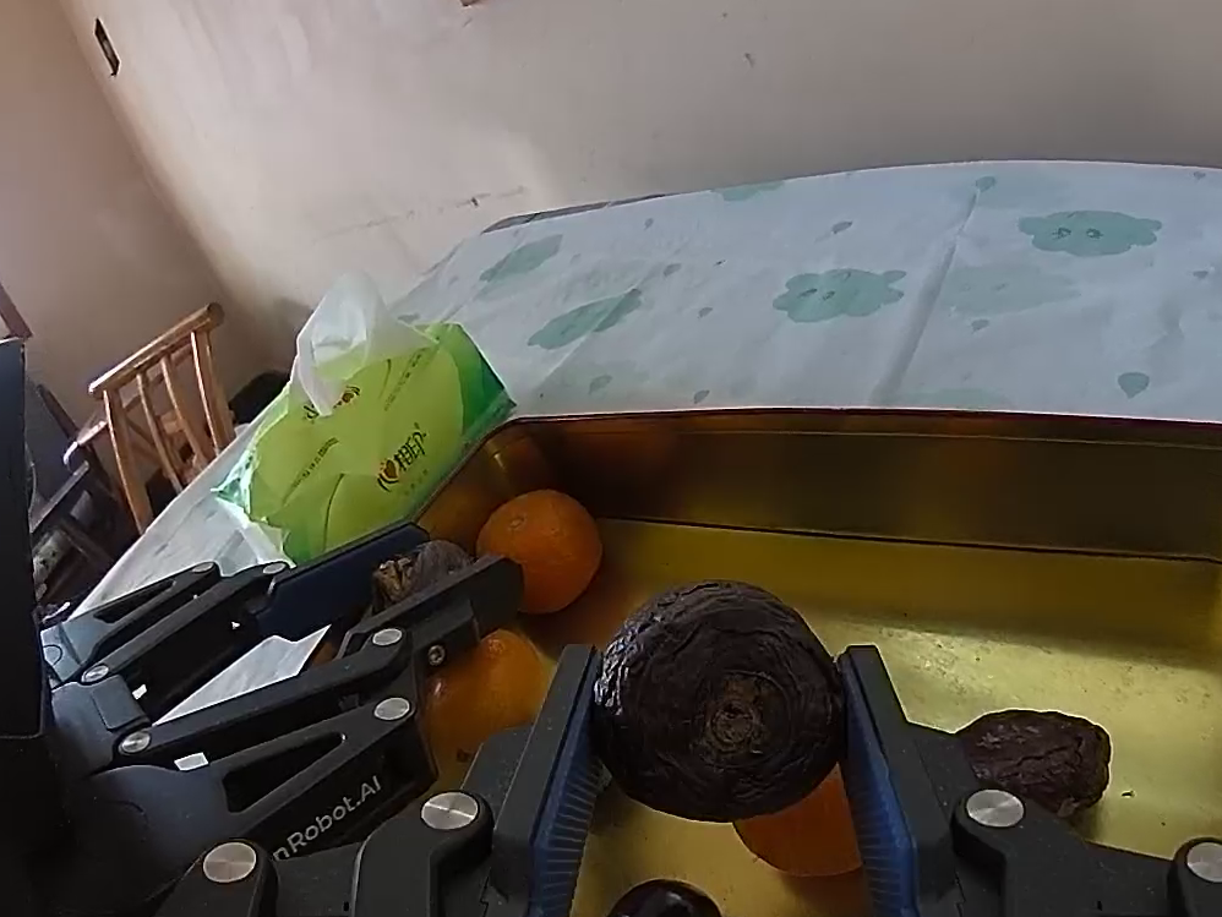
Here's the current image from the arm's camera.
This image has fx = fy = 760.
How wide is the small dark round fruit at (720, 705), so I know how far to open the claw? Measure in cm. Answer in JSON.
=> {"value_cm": 3.7}
